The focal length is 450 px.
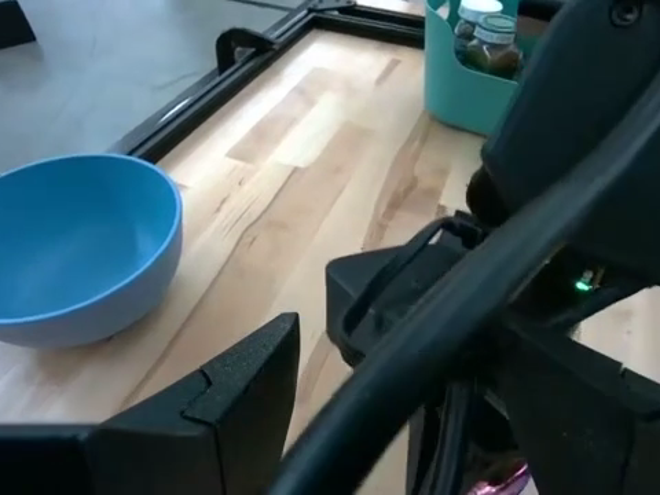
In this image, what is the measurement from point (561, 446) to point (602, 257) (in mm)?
41

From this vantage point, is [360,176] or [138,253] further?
[360,176]

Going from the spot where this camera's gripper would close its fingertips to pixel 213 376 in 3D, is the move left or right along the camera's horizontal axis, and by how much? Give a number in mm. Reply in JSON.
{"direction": "left", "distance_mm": 35}

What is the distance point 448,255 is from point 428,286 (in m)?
0.021

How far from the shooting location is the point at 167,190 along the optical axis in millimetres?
312

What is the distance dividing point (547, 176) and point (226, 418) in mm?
78

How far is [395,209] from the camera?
40.1cm

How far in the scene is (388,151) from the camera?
1.520 ft

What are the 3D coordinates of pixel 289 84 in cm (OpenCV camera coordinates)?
(-5.0, -20.4, 56.3)

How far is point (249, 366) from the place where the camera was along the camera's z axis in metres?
0.077

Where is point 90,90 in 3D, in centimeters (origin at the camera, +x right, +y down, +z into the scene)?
(-128.5, -84.6, 246.2)

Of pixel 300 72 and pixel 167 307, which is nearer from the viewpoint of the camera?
pixel 167 307

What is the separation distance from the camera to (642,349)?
300 mm

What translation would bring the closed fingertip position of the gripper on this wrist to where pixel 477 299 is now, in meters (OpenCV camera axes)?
(0.009, -0.011, -0.033)

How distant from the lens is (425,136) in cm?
48.4

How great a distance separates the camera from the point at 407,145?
1.554ft

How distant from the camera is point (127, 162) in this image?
1.080 ft

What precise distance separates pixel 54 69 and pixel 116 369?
293.5 cm

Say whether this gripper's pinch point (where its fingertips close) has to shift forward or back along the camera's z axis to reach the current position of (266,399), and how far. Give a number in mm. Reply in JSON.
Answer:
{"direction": "back", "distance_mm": 29}

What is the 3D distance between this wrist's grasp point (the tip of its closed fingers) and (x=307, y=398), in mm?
187

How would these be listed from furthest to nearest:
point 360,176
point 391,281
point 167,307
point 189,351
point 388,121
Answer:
point 388,121 → point 360,176 → point 167,307 → point 189,351 → point 391,281

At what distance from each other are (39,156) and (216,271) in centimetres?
214.0

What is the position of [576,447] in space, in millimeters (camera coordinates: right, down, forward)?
(40, 33, 69)

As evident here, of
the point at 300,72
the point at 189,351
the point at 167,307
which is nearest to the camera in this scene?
the point at 189,351

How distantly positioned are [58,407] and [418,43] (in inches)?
23.99

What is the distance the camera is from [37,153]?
207.6 centimetres

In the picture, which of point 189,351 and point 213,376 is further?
point 189,351
